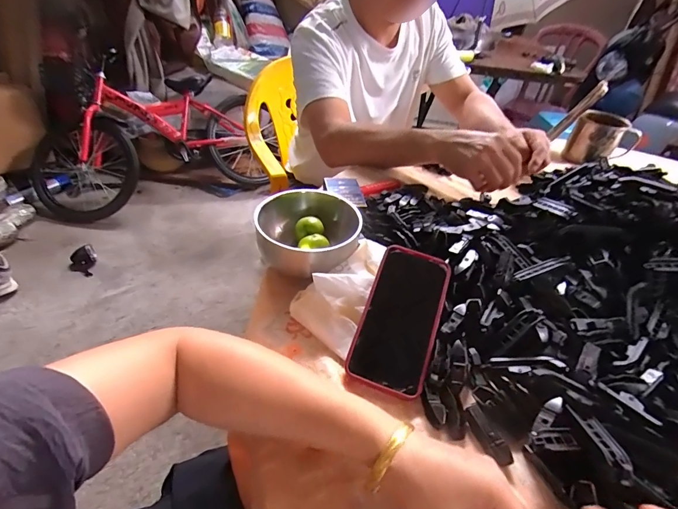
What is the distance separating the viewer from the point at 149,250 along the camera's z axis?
1.49 m

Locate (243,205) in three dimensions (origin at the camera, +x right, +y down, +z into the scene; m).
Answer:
(-0.468, -0.240, 1.797)

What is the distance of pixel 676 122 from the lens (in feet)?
5.30

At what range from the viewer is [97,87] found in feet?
4.50

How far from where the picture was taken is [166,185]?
1731 millimetres

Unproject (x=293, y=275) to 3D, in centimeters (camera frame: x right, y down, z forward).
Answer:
(-5.4, 2.5, 43.4)

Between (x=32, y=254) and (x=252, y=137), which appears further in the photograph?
(x=32, y=254)

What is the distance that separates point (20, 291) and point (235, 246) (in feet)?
2.48

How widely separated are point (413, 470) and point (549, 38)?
256.6 centimetres

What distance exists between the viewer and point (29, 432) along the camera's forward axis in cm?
20.9

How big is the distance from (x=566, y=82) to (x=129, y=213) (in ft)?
6.28

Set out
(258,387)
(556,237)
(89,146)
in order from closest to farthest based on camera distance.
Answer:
(258,387), (556,237), (89,146)

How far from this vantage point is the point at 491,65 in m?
1.65

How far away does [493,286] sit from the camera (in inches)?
16.72

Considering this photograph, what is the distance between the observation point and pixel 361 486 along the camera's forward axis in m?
0.30

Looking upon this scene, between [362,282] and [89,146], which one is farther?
[89,146]

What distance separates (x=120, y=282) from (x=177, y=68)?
0.96 m

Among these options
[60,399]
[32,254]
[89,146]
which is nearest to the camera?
[60,399]

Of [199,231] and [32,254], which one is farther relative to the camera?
[199,231]

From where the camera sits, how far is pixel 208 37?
1.65 m

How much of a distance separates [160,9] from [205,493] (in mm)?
1608

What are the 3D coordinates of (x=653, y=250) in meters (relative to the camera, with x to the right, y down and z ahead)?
(0.361, -0.004, 0.442)

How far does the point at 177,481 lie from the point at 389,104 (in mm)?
868
